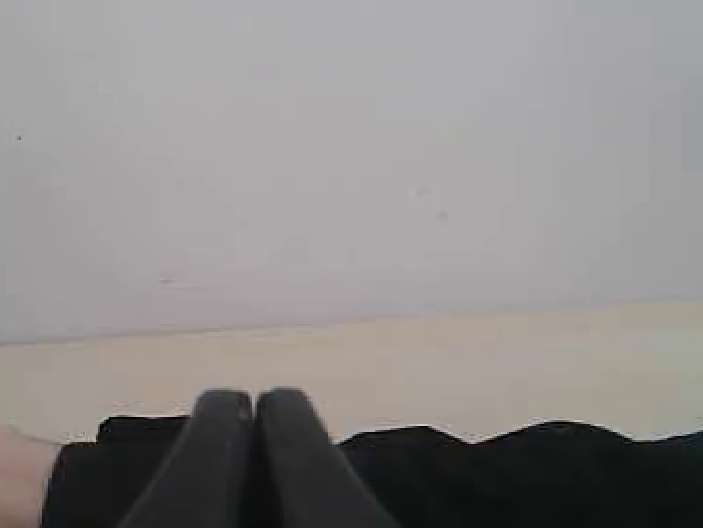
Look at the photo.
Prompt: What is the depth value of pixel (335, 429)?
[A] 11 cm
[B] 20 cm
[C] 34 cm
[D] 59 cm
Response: D

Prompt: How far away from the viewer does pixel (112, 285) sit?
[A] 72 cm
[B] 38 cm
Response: A

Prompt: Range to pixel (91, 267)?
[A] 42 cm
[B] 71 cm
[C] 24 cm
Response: B

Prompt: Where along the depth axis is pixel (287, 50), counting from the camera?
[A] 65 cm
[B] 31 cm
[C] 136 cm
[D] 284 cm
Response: A

